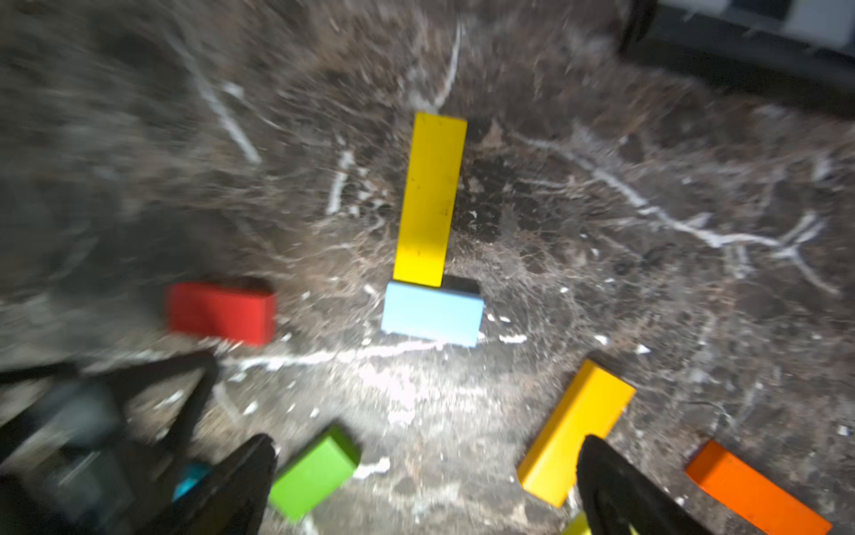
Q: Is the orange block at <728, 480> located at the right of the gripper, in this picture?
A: yep
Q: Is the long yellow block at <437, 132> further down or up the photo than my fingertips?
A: up
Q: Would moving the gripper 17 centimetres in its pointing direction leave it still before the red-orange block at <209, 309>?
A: nope
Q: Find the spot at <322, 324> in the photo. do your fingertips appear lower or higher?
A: lower
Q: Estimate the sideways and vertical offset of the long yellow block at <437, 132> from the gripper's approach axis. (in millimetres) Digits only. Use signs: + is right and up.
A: (7, 78)
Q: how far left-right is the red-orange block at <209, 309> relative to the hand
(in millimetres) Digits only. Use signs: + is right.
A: -135
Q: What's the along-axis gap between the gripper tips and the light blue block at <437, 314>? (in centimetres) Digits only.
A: 9.0
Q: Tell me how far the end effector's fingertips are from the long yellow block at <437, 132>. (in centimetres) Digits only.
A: 14.6
